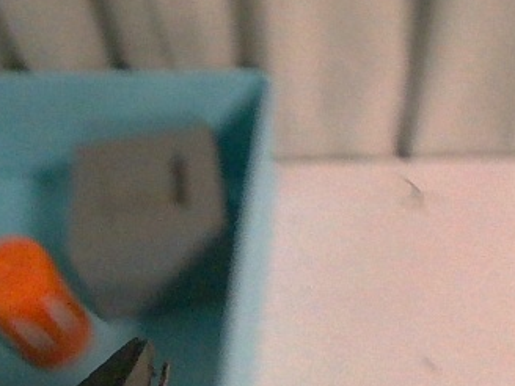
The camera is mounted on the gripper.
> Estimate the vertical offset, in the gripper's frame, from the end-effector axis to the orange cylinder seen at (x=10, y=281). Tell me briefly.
Move the gripper 13.5 cm down.
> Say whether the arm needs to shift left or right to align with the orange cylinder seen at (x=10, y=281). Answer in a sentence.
The lateral correction needed for the orange cylinder seen at (x=10, y=281) is to the left.
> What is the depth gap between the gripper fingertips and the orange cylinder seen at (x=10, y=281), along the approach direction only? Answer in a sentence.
The forward offset of the orange cylinder seen at (x=10, y=281) from the gripper's fingertips along the approach axis is 19.3 cm.
